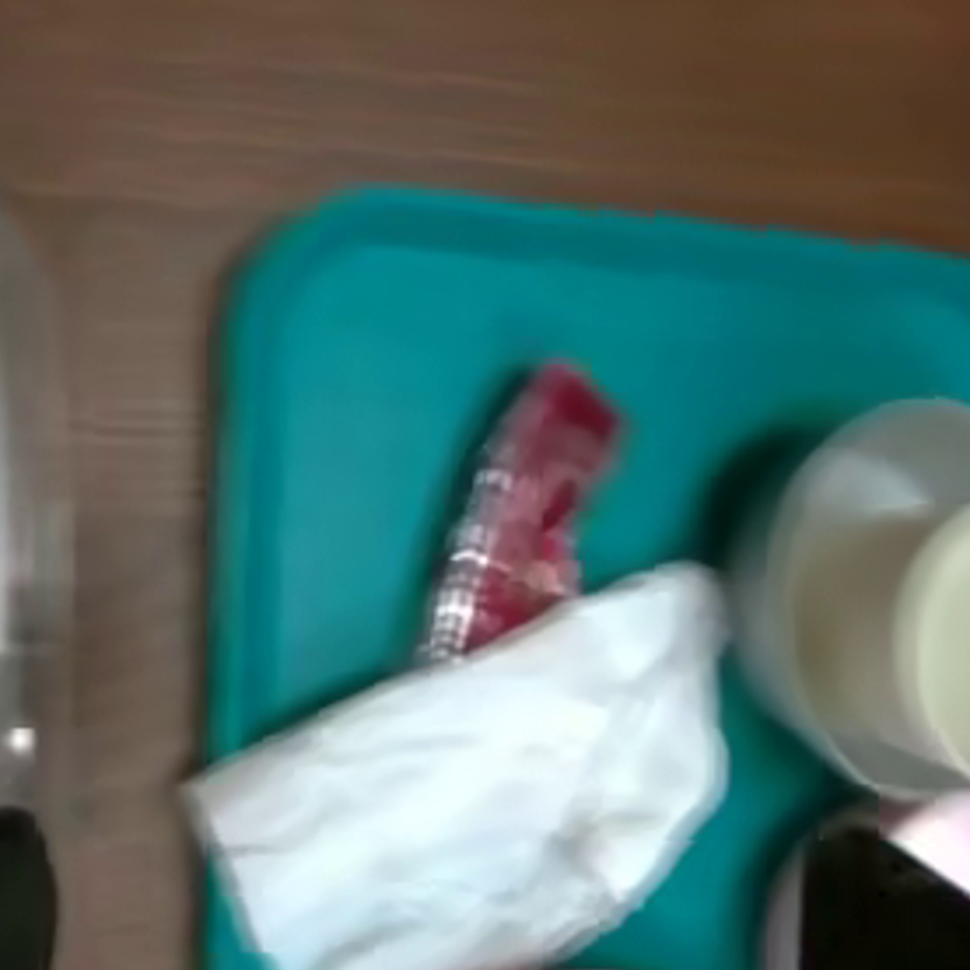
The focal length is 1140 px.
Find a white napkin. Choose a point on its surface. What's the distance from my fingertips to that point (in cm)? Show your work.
Where the fingertips would meet: at (422, 869), depth: about 9.5 cm
White napkin: at (442, 831), depth: about 31.9 cm
Ahead = object depth - fingertip depth = 31.9 - 9.5 = 22.4 cm
Right of the fingertips: about 0.3 cm
Down from the fingertips: about 6.9 cm
Total distance = sqrt(ahead^2 + right^2 + down^2) = sqrt(22.4^2 + 0.3^2 + 6.9^2) = 23.4 cm
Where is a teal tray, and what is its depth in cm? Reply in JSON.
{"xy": [747, 334], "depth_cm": 37.8}
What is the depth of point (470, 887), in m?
0.326
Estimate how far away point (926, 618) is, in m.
0.285
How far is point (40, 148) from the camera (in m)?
0.306
